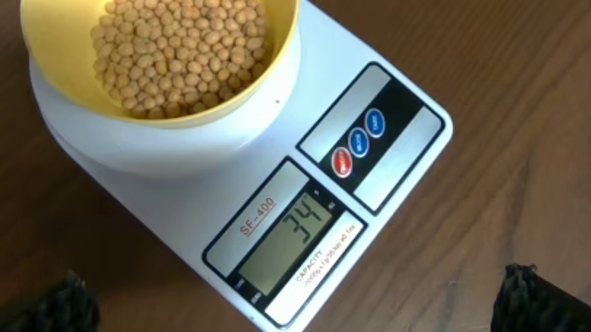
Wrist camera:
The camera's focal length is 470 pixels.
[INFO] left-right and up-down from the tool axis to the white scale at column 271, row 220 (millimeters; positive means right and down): [-14, 72]
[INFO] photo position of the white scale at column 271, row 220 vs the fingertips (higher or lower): higher
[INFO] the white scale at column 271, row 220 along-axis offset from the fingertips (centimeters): 12.5
